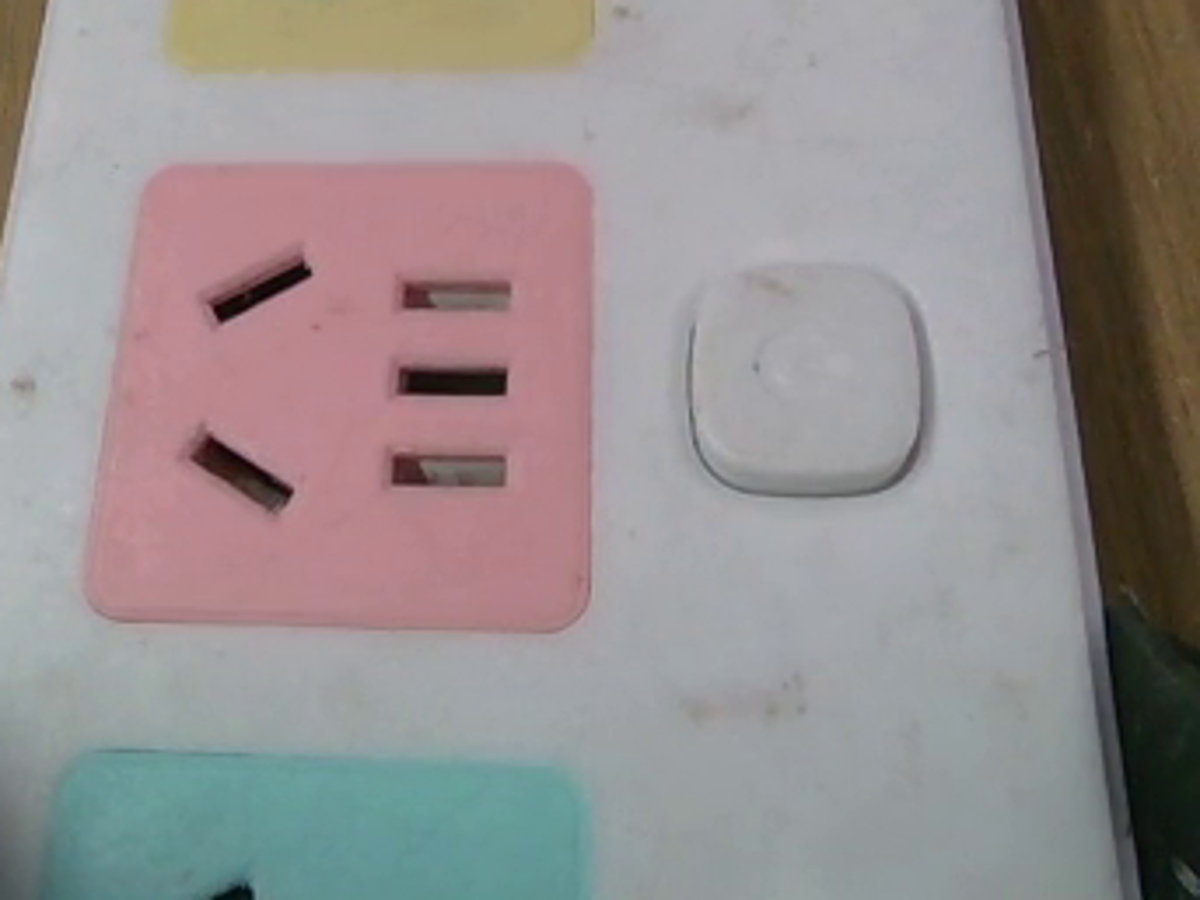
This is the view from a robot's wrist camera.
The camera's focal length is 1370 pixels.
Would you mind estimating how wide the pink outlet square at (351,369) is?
0.03 metres
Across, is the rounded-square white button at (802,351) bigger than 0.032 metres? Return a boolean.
false
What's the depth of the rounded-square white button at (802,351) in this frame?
0.09 metres
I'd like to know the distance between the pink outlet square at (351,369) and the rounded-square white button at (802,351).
0.03 metres
